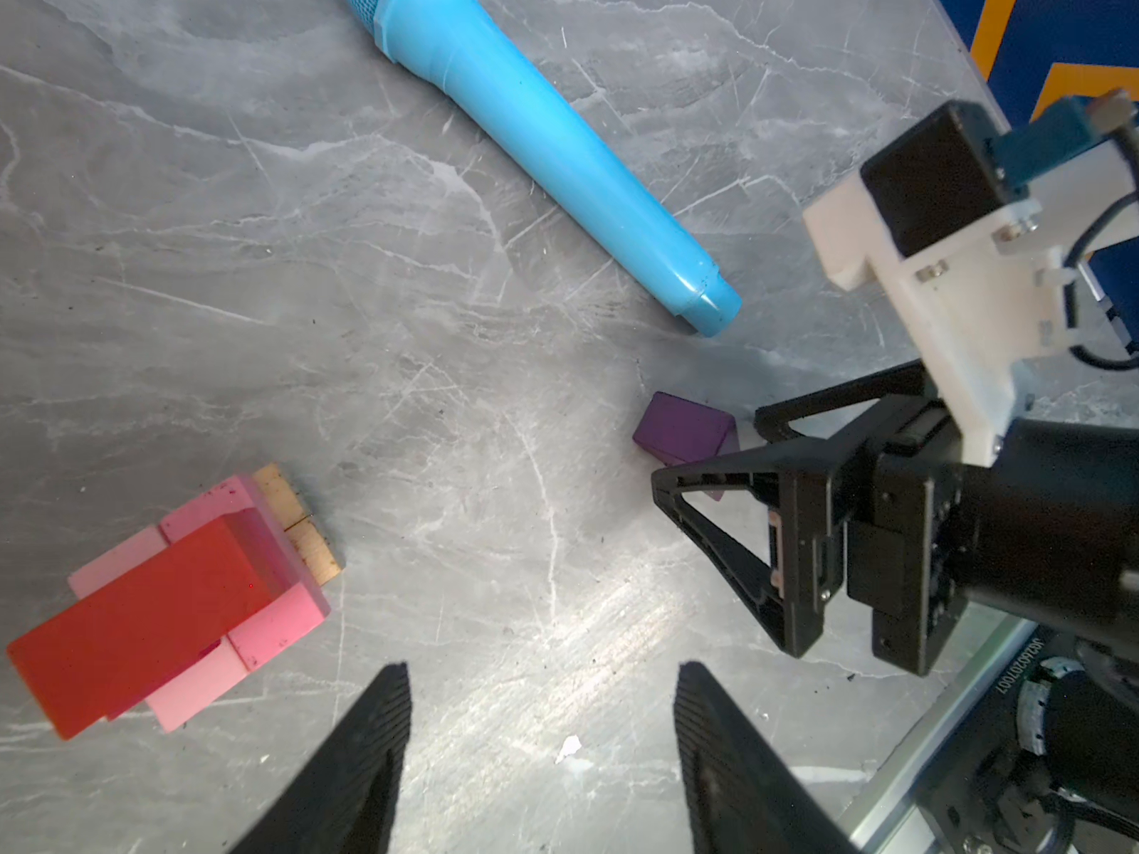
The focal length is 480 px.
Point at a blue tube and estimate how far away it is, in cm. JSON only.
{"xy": [441, 37], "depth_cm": 20.7}
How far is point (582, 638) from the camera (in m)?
0.228
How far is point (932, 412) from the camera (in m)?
0.155
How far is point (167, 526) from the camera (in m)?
0.169
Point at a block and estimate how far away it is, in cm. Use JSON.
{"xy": [142, 630], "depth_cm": 13.7}
